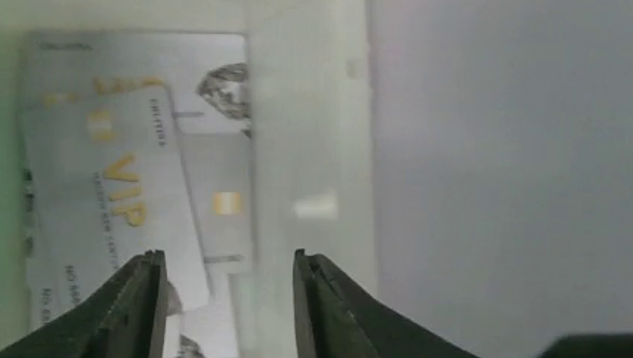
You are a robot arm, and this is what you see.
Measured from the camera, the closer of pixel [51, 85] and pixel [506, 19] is pixel [506, 19].
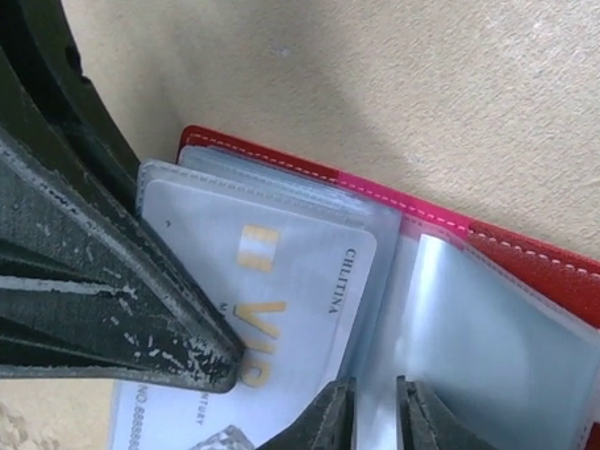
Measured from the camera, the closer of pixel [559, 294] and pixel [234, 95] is pixel [559, 294].
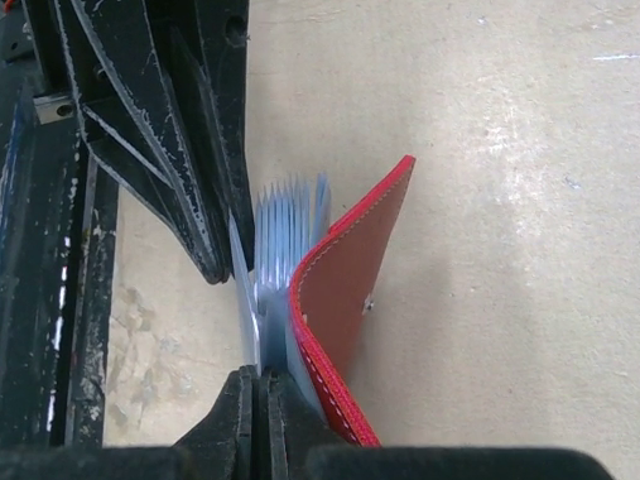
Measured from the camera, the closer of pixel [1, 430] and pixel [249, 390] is pixel [249, 390].
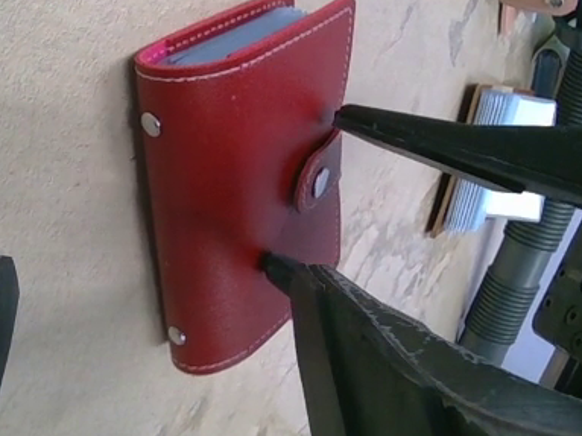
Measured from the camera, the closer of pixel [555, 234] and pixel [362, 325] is pixel [362, 325].
